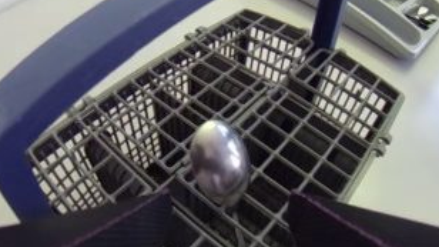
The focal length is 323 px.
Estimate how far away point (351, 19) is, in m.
0.460
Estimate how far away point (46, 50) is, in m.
0.065
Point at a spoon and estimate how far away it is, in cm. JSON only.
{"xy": [220, 161], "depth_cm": 12.7}
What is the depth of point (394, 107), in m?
0.197
